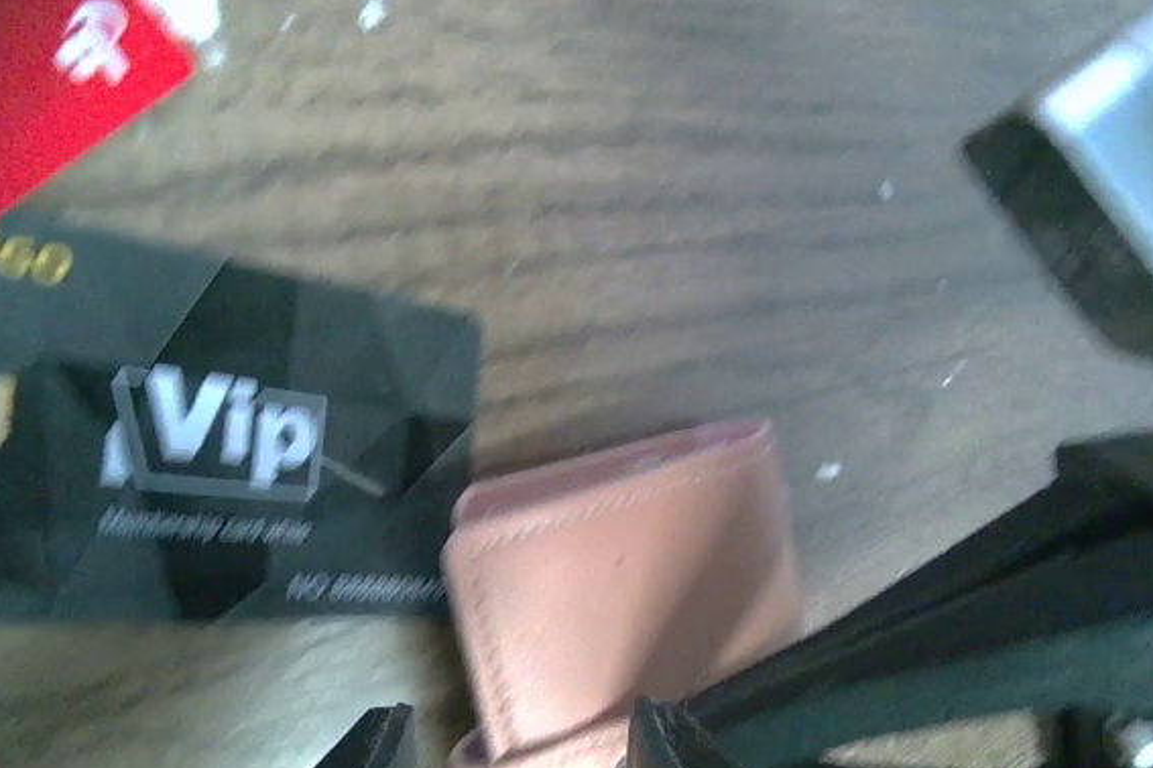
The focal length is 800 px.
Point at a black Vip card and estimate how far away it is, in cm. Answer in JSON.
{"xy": [120, 429], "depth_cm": 11.0}
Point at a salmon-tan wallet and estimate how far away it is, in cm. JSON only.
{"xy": [627, 571], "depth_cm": 13.7}
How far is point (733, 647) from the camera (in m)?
0.150
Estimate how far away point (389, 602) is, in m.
0.133
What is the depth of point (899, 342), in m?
0.216
